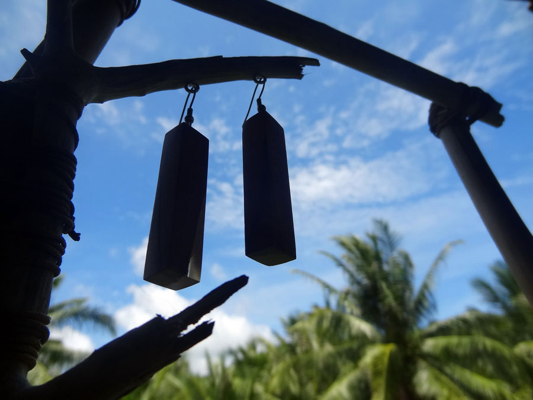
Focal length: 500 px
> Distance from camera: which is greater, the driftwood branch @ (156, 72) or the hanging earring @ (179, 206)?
The driftwood branch
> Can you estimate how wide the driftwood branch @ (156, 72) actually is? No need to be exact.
About 9 millimetres
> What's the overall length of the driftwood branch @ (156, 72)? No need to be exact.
About 92 millimetres
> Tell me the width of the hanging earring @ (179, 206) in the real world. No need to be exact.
About 14 millimetres
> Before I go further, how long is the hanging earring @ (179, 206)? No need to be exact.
About 56 millimetres
